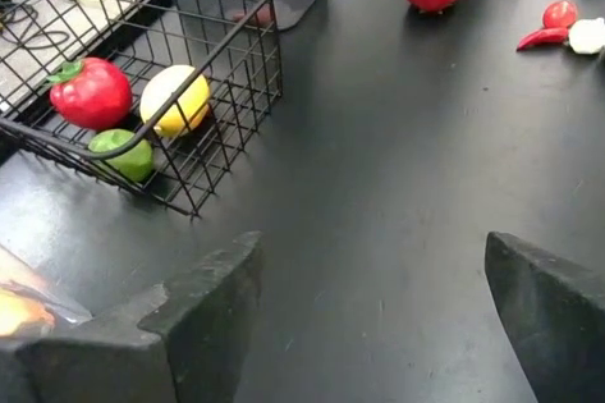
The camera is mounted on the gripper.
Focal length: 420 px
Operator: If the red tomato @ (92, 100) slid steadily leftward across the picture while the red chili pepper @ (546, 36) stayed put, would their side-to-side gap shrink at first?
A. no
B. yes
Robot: A.
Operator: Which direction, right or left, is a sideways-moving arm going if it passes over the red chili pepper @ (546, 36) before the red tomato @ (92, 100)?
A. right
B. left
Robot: B.
